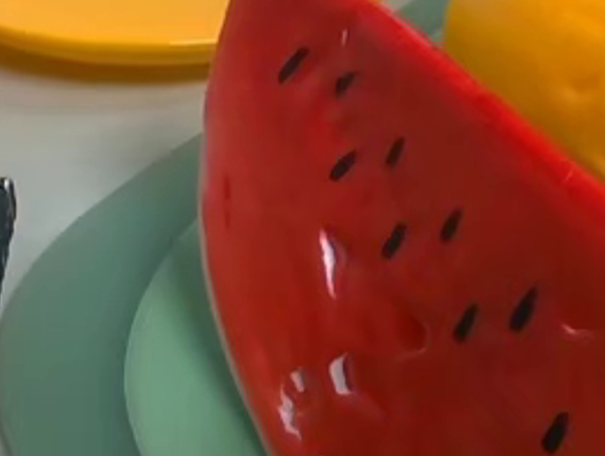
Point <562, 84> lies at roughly 204 millimeters from the camera.
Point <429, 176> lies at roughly 143 millimeters from the camera.
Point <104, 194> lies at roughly 222 millimeters from the camera.
